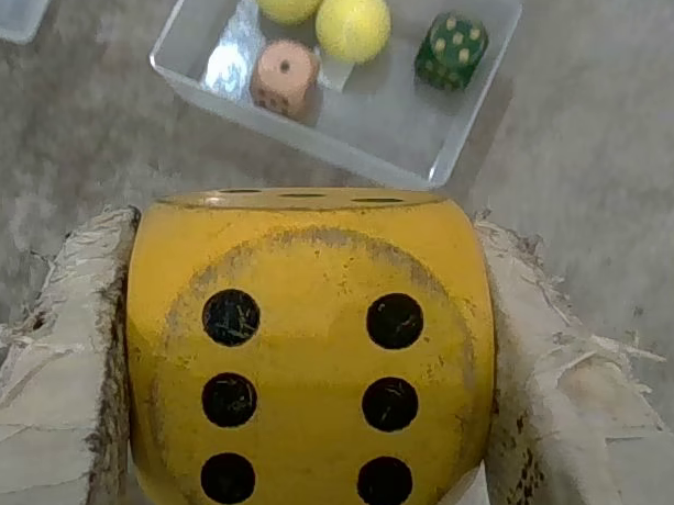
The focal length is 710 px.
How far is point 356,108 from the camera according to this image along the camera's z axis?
0.663 metres

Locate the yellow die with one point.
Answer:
(310, 374)

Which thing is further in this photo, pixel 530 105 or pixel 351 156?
pixel 530 105

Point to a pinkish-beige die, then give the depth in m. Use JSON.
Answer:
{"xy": [286, 78], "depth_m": 0.612}

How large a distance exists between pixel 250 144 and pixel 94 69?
168 millimetres

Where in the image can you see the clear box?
(466, 111)

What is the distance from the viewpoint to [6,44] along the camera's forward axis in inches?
25.67

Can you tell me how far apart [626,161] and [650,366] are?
0.596 ft

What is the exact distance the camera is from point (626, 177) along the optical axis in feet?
2.208

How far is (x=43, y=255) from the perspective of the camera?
61.4 centimetres

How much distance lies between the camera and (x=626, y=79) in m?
0.692

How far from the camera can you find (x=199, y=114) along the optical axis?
0.654 metres

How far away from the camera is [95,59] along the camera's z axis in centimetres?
65.5

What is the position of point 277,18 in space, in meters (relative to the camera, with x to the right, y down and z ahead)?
(-0.057, -0.212, 0.648)

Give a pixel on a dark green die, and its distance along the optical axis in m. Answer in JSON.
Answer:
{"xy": [451, 51], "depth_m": 0.626}

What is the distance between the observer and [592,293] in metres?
0.648

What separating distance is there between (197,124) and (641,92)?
0.407 meters

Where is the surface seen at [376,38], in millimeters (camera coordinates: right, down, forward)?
(30, -184, 628)

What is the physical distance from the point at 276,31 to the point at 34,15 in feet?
0.768
